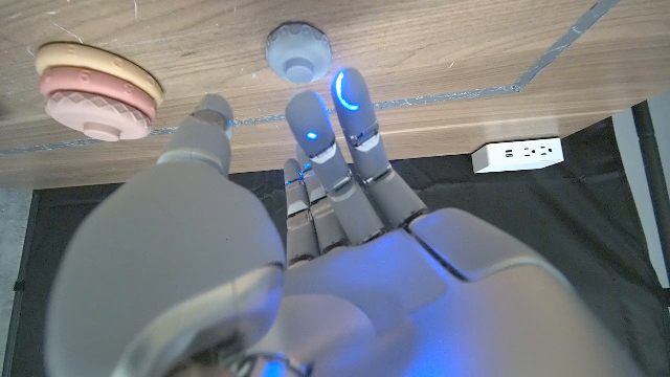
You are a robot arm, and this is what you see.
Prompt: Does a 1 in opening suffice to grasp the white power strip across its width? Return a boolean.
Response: false

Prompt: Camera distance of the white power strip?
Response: approx. 18.7 in

